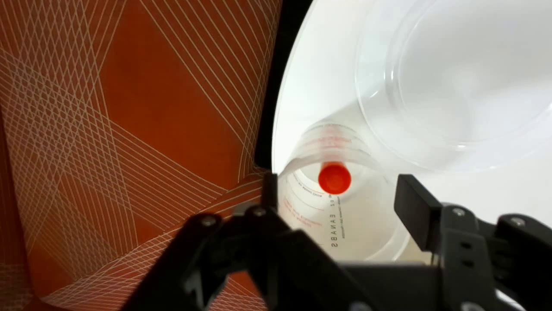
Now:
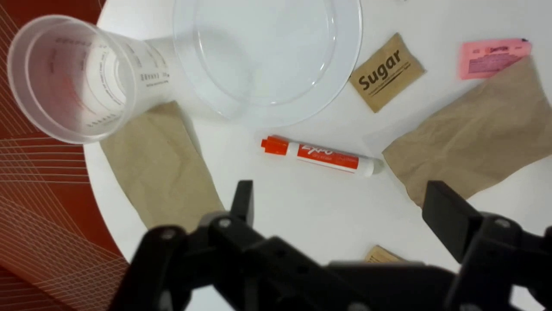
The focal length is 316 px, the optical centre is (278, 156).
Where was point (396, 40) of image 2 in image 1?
out of view
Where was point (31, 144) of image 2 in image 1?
hidden
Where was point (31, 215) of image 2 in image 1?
hidden
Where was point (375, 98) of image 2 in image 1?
out of view
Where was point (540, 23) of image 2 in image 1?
out of view
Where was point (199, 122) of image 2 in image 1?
hidden
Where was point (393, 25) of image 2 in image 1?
out of view
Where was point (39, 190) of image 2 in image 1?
hidden
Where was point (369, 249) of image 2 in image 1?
out of view
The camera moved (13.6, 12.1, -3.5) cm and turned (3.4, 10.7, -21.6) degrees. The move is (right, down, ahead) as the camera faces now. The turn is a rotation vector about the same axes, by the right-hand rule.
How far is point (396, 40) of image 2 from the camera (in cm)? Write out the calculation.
Same point in image 1: out of view, so can't triangulate
Estimated depth ~ 30.6 cm
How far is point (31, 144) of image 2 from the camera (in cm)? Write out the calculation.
Same point in image 1: hidden, so can't triangulate
Estimated depth ~ 68.6 cm
